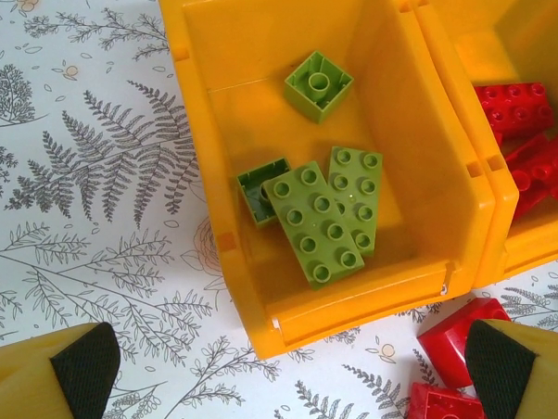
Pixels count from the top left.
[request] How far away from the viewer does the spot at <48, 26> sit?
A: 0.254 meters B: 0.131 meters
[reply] A
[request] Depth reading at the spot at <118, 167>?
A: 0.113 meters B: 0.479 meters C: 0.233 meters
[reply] C
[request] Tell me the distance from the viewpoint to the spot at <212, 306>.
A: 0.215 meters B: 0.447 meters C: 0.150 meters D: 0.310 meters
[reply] A
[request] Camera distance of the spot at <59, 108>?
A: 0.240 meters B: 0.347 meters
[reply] A
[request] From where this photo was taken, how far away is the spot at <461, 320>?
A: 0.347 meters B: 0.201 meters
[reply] B
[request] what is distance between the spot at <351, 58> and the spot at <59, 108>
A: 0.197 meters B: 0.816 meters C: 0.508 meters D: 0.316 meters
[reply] A
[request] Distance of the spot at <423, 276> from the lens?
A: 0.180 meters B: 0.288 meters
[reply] A
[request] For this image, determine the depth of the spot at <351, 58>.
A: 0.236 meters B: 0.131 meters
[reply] A
